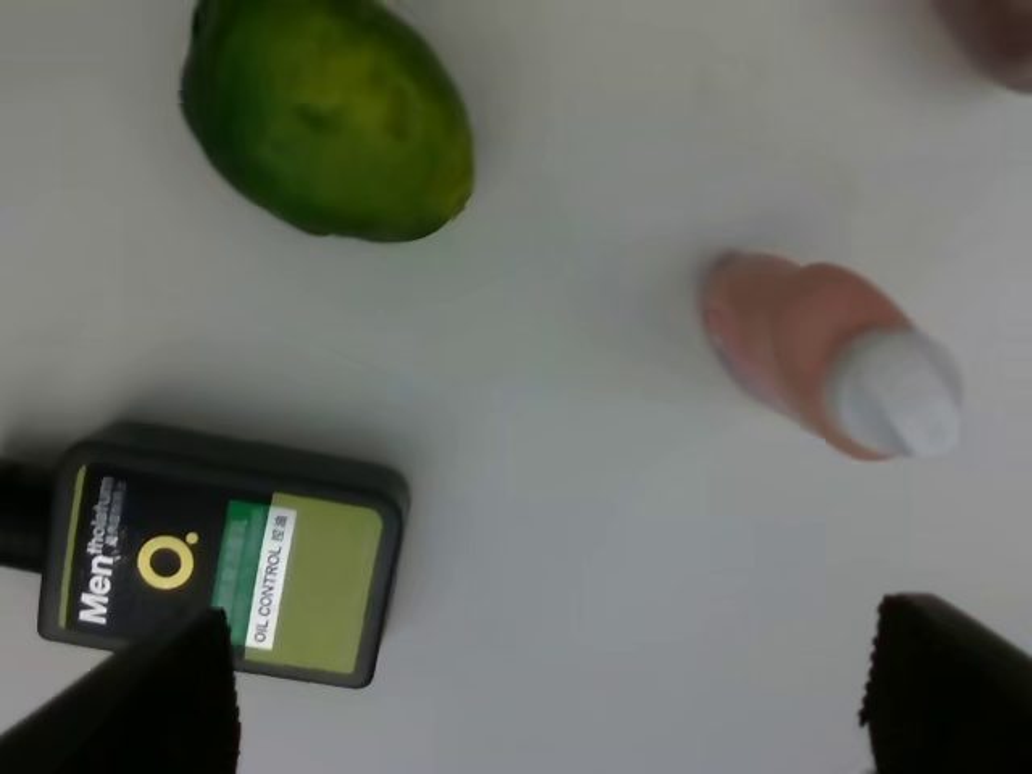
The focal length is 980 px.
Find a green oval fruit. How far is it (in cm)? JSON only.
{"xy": [326, 115], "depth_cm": 25.7}
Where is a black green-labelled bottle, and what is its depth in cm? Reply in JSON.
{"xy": [226, 553], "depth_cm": 30.1}
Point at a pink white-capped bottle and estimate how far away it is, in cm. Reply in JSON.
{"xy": [823, 363], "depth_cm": 22.9}
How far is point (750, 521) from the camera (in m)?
0.34
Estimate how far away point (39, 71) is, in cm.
31.0
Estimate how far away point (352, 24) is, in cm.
26.0
